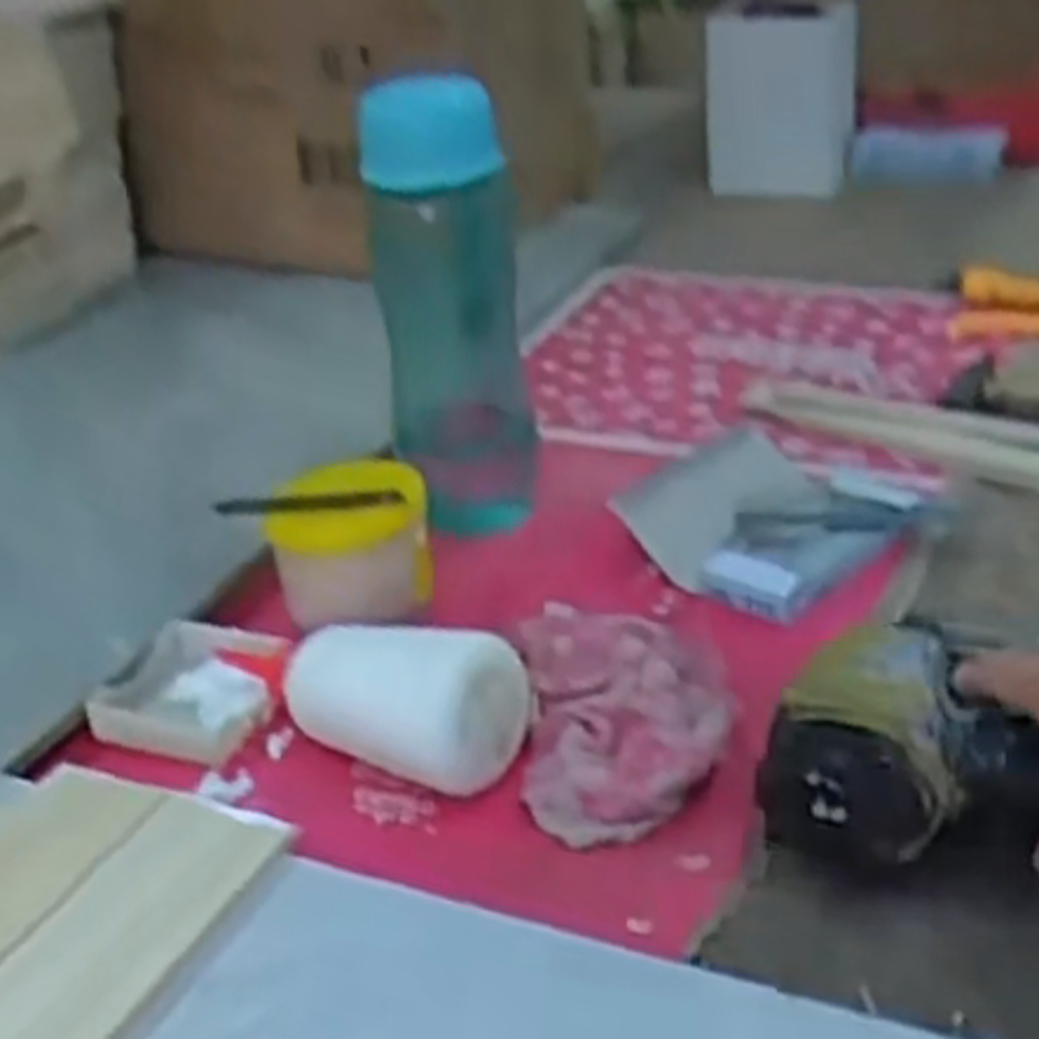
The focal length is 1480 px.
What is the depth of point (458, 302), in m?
0.73
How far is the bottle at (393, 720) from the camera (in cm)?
63.8
